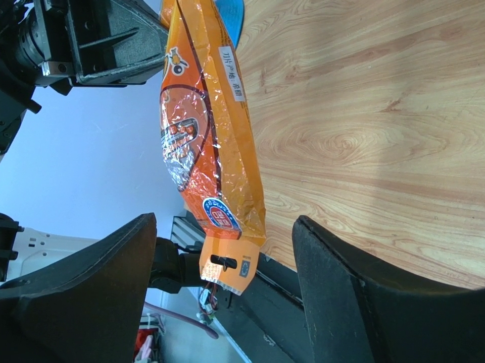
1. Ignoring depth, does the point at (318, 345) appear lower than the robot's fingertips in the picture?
Yes
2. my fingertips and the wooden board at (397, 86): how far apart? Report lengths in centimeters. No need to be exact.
About 26 centimeters
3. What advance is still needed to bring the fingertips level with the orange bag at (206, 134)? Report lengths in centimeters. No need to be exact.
About 4 centimeters
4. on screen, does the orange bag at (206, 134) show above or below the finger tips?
Above
